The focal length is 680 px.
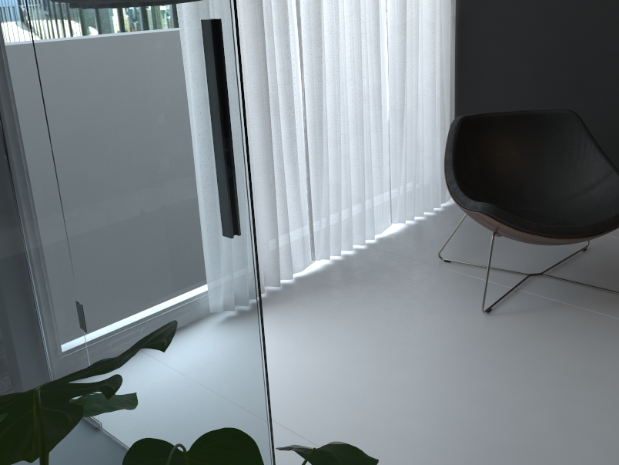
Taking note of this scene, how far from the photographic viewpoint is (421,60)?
3.54 m

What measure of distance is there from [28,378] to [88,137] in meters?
0.39

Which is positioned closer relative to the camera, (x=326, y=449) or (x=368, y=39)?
(x=326, y=449)

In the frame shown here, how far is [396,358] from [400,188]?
138 centimetres

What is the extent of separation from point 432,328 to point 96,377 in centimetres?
172

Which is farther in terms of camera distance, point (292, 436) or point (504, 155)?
point (504, 155)

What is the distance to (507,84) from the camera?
3.61 metres

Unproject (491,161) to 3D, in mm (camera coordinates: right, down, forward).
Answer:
(853, -332, 3140)

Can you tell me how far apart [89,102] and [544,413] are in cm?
171

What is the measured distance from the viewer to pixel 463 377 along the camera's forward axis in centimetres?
236

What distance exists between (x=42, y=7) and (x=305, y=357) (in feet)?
5.87

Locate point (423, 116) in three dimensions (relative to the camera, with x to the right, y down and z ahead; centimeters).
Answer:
(63, -64, 371)

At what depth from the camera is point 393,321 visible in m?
2.76

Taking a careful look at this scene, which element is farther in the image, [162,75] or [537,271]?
[537,271]

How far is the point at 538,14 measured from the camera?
3369 mm

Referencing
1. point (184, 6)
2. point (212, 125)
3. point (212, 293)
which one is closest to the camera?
point (184, 6)

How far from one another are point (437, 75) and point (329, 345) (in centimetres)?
179

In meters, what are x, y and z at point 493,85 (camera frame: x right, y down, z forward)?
(1.02, -0.81, 3.67)

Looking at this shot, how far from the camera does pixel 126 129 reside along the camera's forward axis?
113 cm

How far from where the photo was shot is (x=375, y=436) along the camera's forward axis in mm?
2106

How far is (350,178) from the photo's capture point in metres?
3.31

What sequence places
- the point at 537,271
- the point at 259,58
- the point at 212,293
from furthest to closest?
the point at 537,271, the point at 259,58, the point at 212,293

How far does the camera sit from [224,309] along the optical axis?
1.38m
